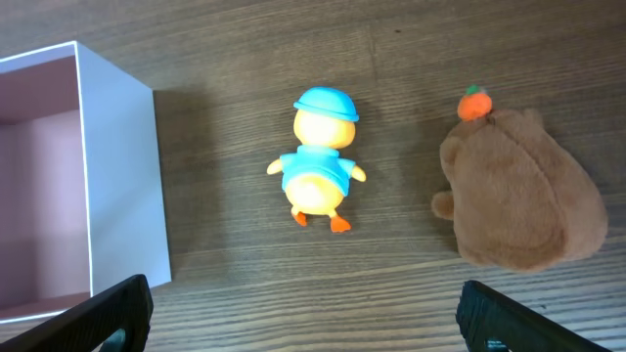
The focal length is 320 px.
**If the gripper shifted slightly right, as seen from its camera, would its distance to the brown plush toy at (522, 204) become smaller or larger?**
smaller

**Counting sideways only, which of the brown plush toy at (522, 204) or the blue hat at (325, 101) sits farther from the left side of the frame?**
the brown plush toy

